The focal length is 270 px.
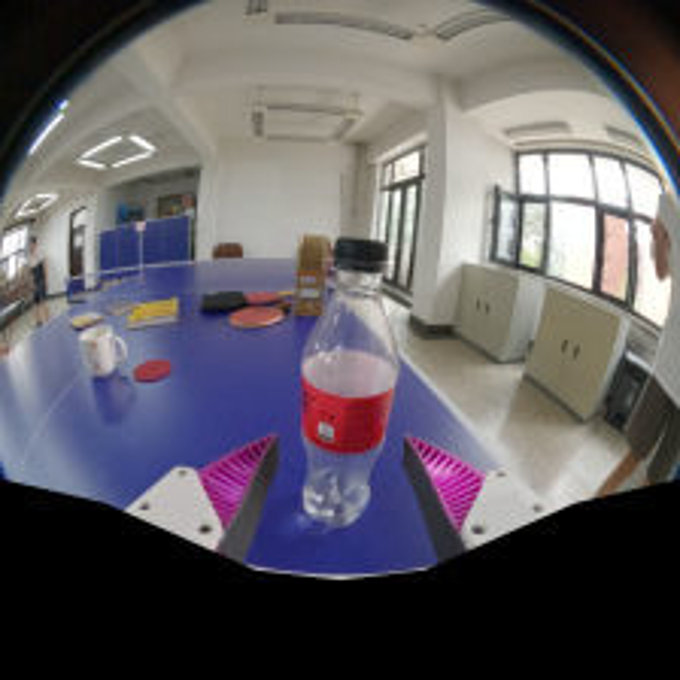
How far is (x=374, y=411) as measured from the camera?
0.516ft

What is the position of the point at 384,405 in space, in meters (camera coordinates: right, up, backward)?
(0.027, -0.041, -0.162)

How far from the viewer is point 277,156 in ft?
17.059

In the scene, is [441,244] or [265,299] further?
[441,244]

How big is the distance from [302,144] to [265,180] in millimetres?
1330

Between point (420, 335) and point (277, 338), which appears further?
point (420, 335)

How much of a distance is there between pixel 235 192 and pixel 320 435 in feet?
22.234

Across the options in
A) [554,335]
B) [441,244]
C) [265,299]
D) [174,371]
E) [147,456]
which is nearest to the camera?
[147,456]

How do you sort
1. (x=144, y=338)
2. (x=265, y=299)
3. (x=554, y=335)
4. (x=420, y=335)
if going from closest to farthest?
1. (x=144, y=338)
2. (x=265, y=299)
3. (x=554, y=335)
4. (x=420, y=335)

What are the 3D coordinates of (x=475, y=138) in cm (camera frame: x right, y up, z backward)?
(173.4, 258.9, -229.0)

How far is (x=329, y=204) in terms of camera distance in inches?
236.33

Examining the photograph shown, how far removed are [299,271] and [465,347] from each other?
2635mm

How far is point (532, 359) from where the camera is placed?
206.3 centimetres

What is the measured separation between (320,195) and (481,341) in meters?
5.199

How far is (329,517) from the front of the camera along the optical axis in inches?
8.00

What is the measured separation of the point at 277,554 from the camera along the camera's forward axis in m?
0.172

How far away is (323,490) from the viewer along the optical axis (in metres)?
0.196

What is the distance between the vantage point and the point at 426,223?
2986 millimetres

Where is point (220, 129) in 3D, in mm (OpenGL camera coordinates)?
(-2613, 4566, -3858)

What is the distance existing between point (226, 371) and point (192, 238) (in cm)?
666.6

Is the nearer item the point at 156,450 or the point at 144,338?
the point at 156,450

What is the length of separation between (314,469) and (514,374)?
2718 millimetres

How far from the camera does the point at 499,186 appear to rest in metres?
2.701
